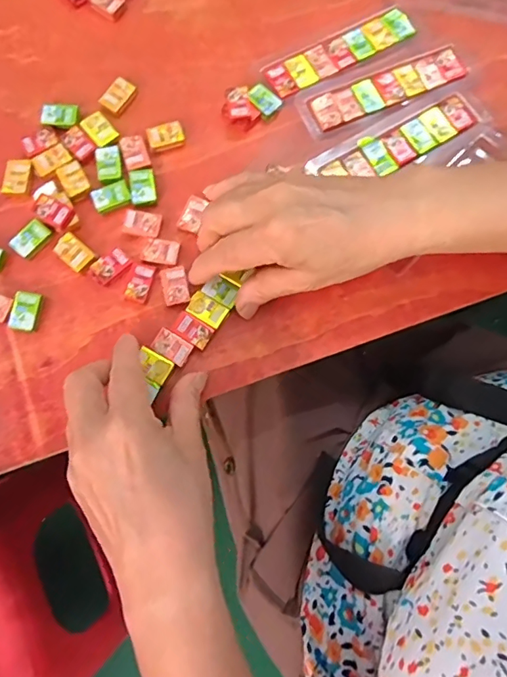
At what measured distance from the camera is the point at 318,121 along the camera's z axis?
1.125ft

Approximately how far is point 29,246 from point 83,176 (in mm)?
62

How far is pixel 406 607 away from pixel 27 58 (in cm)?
44.2

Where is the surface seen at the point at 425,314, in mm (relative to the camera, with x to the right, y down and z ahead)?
(117, -17, 332)

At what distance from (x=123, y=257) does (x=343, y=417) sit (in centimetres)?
21.3

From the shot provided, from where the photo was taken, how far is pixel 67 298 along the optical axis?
12.56 inches

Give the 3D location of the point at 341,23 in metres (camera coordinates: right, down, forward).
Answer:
(0.068, -0.244, 0.361)

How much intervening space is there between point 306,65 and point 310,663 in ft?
1.399

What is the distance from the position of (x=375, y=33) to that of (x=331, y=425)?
0.304 m

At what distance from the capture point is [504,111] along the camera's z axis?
0.354 meters

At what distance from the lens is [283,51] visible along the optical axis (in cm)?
35.5

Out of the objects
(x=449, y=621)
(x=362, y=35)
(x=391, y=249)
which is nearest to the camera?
(x=449, y=621)

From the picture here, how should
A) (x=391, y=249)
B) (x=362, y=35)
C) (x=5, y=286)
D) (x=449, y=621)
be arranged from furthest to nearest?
(x=362, y=35)
(x=5, y=286)
(x=391, y=249)
(x=449, y=621)

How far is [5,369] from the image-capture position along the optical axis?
0.310 meters

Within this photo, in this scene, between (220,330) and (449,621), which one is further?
(220,330)

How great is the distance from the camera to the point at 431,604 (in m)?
0.242

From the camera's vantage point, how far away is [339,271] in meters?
0.273

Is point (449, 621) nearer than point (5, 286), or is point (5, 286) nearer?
point (449, 621)

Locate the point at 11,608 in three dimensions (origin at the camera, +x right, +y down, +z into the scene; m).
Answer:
(-0.293, 0.324, 0.576)

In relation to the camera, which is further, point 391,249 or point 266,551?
point 266,551

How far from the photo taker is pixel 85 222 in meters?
0.326

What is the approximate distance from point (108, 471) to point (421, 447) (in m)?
0.207

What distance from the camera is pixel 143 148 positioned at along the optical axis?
13.04 inches
